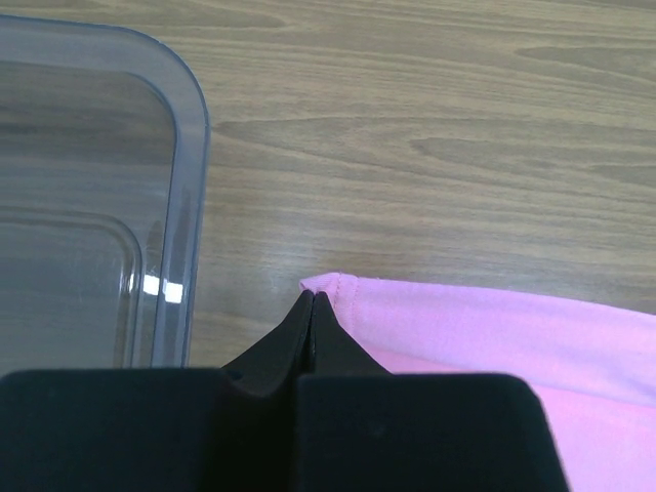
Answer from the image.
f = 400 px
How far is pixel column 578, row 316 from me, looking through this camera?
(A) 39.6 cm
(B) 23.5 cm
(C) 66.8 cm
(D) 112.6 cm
(B)
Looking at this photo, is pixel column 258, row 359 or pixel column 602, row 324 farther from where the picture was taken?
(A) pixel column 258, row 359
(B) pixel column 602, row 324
(B)
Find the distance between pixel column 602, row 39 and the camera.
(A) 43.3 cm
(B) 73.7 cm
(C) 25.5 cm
(C)
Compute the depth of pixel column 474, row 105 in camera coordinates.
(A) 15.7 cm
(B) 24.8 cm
(B)
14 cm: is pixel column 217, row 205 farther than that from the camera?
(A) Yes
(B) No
(A)
